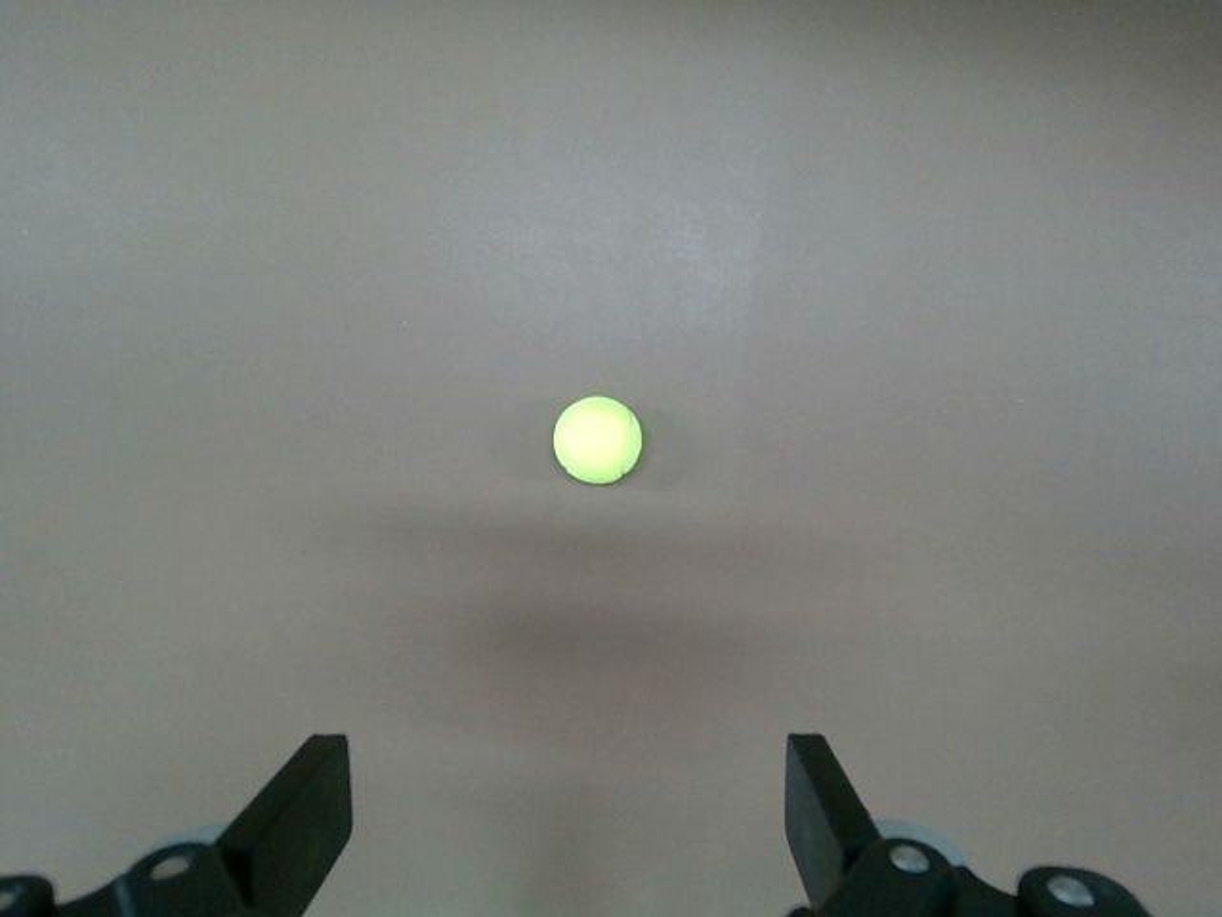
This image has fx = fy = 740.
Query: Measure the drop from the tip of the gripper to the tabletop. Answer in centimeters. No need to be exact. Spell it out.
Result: forty-three centimetres
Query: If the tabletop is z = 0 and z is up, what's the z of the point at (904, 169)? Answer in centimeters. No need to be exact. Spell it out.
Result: zero centimetres
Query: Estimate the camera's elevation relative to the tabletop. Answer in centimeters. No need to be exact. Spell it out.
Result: fifty-nine centimetres
